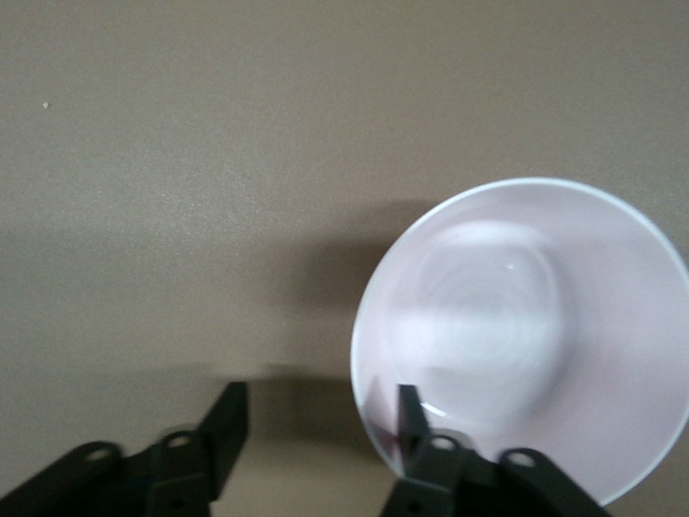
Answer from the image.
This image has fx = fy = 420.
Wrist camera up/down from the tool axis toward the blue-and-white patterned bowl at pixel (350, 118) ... Blue-and-white patterned bowl not found.
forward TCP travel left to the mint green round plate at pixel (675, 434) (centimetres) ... No mint green round plate visible.
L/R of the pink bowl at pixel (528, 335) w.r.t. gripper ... right
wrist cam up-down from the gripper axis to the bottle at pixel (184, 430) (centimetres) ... No bottle in view.
